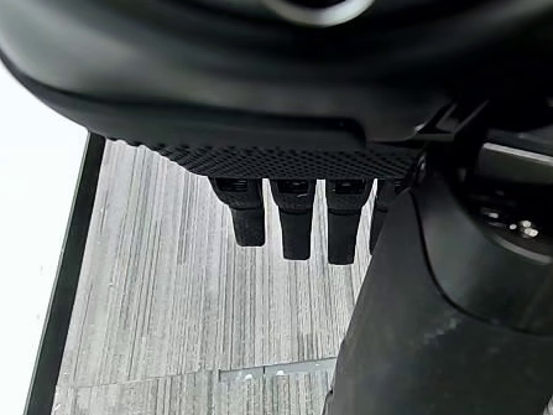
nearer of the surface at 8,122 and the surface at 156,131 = surface at 156,131
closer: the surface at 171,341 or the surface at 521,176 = surface at 521,176
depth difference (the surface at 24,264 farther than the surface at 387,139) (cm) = 68.4
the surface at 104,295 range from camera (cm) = 81.0
